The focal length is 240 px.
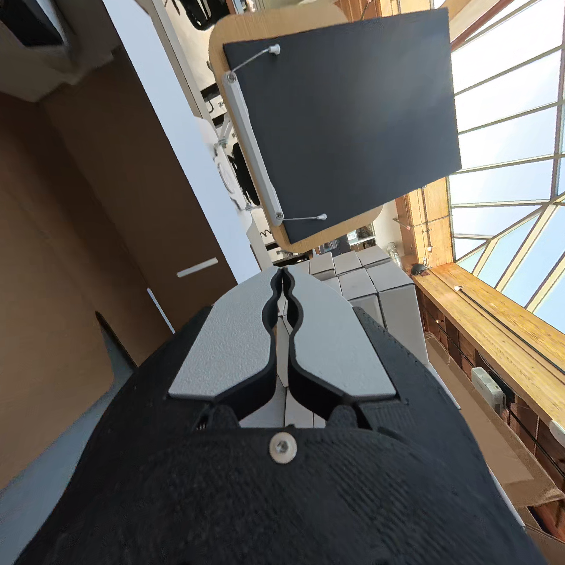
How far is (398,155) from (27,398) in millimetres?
568

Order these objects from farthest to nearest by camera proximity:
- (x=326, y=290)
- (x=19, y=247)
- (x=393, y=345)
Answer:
(x=19, y=247), (x=326, y=290), (x=393, y=345)

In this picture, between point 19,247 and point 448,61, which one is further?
point 448,61

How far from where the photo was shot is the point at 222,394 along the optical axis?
64 millimetres

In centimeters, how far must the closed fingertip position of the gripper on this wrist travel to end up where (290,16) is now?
42.4

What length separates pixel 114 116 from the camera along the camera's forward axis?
15.6 cm

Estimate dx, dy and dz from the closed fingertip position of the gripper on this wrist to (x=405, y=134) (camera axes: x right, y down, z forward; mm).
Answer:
(234, -274, 304)

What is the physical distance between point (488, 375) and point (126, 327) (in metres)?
5.414

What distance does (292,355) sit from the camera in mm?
75

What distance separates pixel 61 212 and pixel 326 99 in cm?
39.7

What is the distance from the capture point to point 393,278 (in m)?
0.386

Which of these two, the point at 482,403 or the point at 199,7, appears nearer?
the point at 482,403

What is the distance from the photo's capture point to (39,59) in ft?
0.418

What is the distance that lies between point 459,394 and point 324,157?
57.2 cm

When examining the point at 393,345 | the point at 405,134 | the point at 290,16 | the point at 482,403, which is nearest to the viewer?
the point at 393,345

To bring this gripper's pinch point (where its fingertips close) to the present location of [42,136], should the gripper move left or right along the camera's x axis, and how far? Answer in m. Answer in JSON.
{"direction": "left", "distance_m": 0.165}

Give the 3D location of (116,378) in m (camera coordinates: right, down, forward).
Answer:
(-0.115, 0.067, 0.164)

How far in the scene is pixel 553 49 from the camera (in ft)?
12.187

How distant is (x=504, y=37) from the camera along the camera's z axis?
13.561 ft

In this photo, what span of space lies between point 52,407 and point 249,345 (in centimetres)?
13.1

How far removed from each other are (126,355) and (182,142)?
15.4 centimetres

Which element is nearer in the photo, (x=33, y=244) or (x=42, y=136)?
(x=33, y=244)

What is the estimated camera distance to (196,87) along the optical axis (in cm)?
49.4

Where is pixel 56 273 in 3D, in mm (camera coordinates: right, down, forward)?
(-140, -5, 148)

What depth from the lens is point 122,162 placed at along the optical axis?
169mm

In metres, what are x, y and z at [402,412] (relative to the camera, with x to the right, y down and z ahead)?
(0.030, 0.033, 0.060)

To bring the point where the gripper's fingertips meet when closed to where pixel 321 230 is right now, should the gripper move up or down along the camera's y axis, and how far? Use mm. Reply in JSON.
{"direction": "up", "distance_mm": 85}
